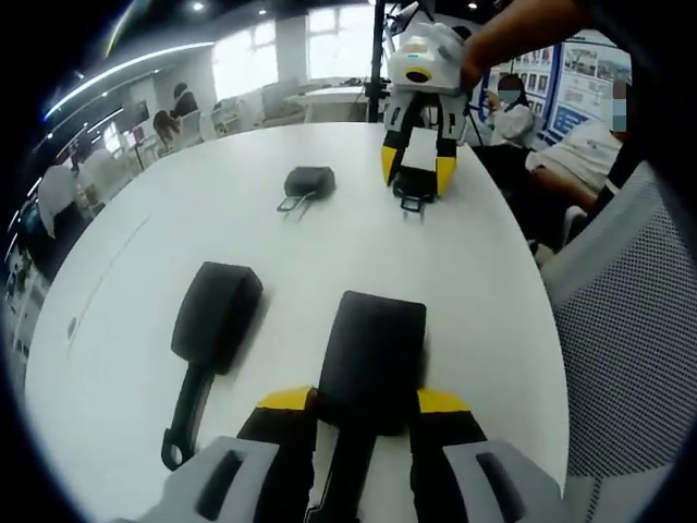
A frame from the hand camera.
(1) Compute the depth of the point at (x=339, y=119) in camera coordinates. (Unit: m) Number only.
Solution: 1.897
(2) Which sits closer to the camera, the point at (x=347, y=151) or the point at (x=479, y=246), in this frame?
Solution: point at (x=479, y=246)
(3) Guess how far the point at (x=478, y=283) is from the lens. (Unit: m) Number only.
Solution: 0.173
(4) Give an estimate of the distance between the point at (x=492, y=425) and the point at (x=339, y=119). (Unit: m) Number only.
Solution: 2.496
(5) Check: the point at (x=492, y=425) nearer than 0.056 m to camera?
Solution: nope
